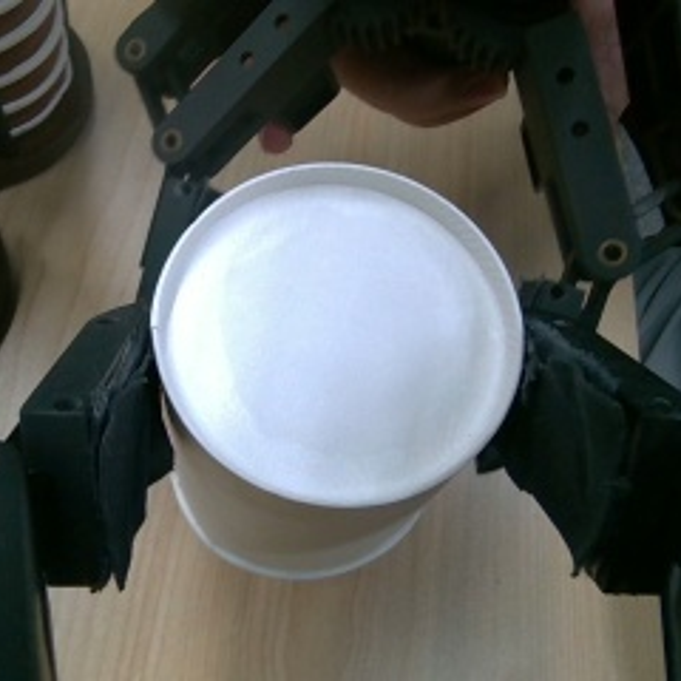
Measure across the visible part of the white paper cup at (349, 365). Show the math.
Real size ≈ 5.0 cm
Endpoints: (167, 393), (521, 340)
Size in the image = sqrt((521 - 167)^2 + (393 - 340)^2) = 358 px
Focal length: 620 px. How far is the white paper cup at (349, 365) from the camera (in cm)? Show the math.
Distance from the camera = focal length * real size / size in the image = 620 * 5.0 / 358 = 8.7 cm
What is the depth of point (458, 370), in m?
0.085
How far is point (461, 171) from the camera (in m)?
0.292
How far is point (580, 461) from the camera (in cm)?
7.9
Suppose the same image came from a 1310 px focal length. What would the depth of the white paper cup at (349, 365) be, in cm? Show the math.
Distance from the camera = focal length * real size / size in the image = 1310 * 5.0 / 358 = 18.3 cm
